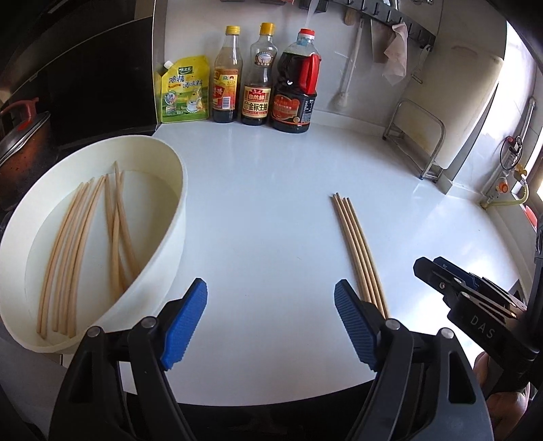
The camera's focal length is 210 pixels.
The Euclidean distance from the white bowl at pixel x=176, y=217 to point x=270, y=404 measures 17.6cm.
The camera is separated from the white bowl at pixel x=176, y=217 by 14.5cm.
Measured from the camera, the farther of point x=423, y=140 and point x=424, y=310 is point x=423, y=140.
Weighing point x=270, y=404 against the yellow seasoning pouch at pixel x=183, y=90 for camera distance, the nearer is point x=270, y=404.
